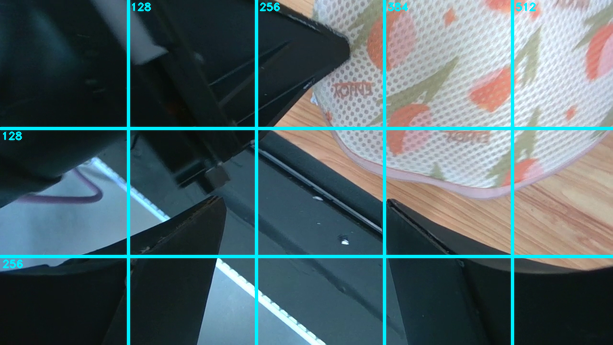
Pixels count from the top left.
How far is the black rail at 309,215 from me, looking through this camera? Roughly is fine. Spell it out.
eleven inches
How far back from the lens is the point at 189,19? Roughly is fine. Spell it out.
four inches
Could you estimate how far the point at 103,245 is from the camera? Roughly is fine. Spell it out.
fifteen inches
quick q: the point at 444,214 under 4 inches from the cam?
no
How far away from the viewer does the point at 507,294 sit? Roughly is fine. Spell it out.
two inches
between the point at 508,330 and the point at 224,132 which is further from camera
the point at 224,132
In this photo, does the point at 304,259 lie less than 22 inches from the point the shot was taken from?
yes
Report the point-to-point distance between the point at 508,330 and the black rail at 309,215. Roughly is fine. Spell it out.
eight inches
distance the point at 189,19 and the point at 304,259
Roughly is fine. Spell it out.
nine inches
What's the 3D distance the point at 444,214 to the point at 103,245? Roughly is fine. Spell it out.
sixteen inches
